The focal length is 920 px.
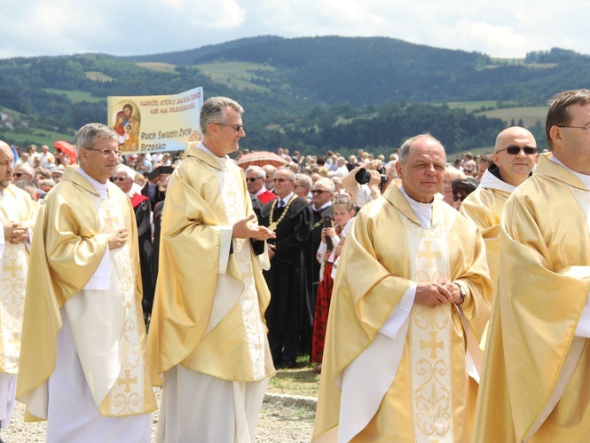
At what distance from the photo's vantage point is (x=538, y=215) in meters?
4.48

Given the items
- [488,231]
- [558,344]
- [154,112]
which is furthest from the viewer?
[154,112]

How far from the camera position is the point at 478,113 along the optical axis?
74.7 m

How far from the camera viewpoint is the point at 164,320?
649 cm

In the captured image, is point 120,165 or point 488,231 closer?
point 488,231

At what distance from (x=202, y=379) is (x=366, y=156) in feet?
58.0

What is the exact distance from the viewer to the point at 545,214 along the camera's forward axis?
4.48 meters

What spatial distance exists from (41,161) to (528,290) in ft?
71.9

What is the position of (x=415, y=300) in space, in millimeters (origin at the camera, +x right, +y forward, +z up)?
(669, 5091, -438)

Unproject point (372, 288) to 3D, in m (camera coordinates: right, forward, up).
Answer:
(0.43, 5.11, -0.37)

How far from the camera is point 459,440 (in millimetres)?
5069

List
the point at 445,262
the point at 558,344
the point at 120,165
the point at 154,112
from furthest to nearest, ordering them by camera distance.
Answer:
the point at 154,112
the point at 120,165
the point at 445,262
the point at 558,344

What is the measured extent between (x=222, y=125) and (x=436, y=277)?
2.17 metres

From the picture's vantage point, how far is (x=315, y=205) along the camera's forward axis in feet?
35.2

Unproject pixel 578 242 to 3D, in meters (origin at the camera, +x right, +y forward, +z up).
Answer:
(1.37, 4.41, -0.10)

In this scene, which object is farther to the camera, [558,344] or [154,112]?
[154,112]

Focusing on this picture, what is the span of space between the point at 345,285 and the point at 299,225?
520 cm

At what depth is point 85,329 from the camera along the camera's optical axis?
6.20 m

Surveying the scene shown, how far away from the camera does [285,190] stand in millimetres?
10463

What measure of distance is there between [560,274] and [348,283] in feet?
4.31

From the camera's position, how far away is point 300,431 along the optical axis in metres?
7.40

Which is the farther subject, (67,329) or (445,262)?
(67,329)

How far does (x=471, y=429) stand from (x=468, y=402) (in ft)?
0.50
